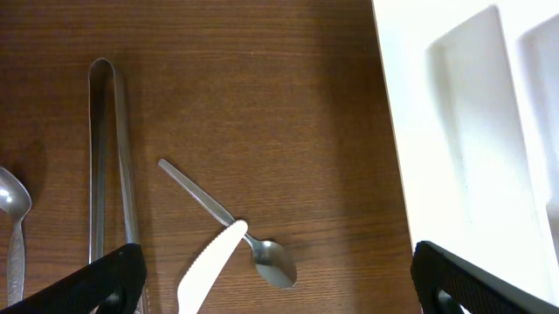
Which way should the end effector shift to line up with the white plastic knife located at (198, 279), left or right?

Looks like left.

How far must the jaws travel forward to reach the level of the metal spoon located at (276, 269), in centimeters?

8.1 cm.

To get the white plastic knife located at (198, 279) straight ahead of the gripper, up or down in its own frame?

Move down.

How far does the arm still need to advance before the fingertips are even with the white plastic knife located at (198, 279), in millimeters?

About 83 mm, forward only.

